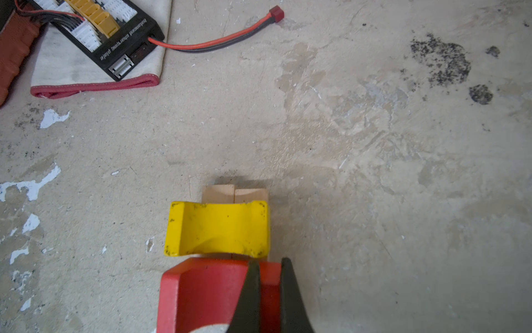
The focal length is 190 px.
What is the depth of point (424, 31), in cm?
18.6
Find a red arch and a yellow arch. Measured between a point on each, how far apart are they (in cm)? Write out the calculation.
Red arch: pixel (207, 290), depth ≈ 10.4 cm
Yellow arch: pixel (219, 227), depth ≈ 11.4 cm
Gap across the image ≈ 3.0 cm
Depth gap = 11.4 − 10.4 = 1.0 cm
Total distance = √(gap across the image² + depth gap²) = √(3.0² + 1.0²) = 3.2 cm
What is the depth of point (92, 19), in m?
0.179
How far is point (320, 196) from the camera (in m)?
0.148
